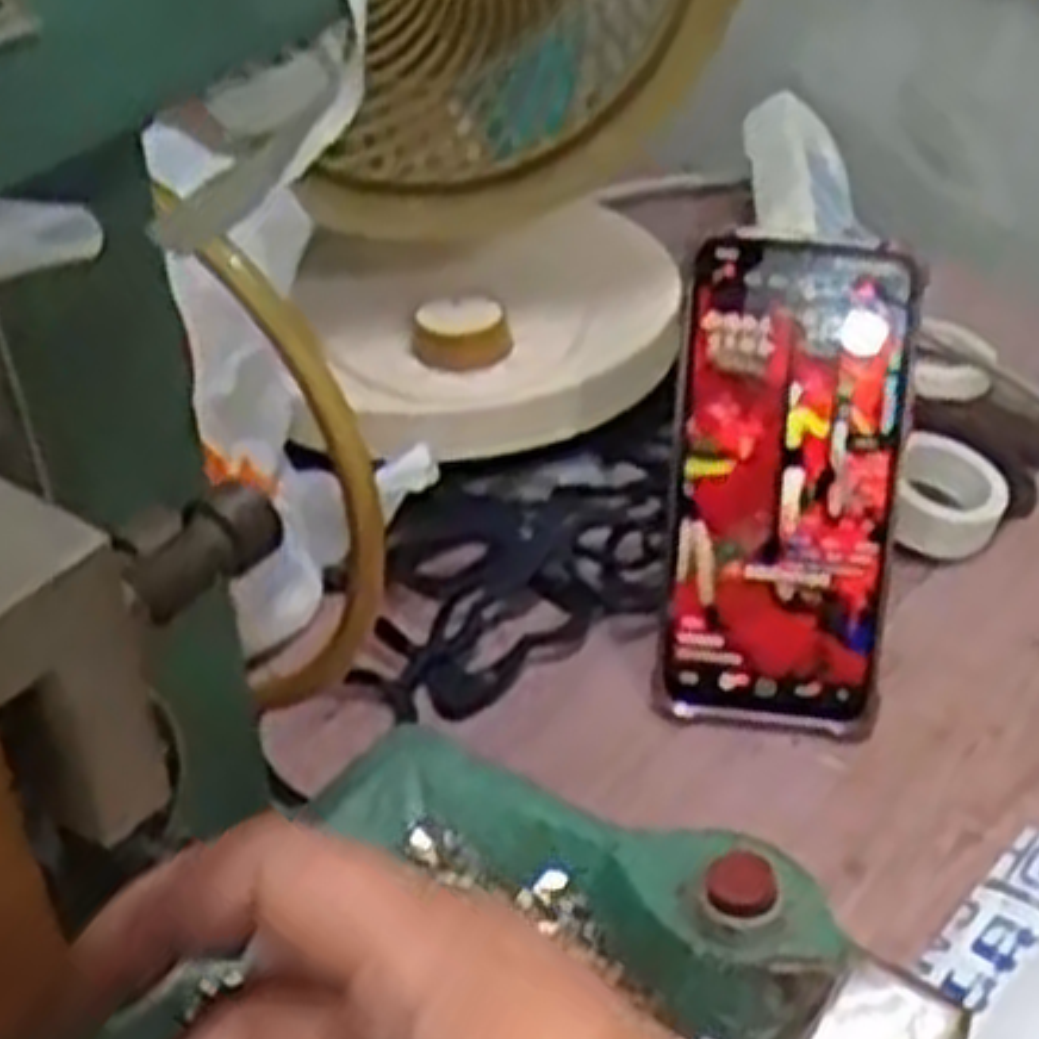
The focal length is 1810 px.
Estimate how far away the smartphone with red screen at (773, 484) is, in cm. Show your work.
Opposite edges: (811, 241), (757, 727)
True size ≈ 16.7 cm
Apparent size = √((811 − 757)² + (727 − 241)²) = 489 px
Depth = focal length × true size / apparent size = 1810 × 16.7 / 489 = 61.8 cm
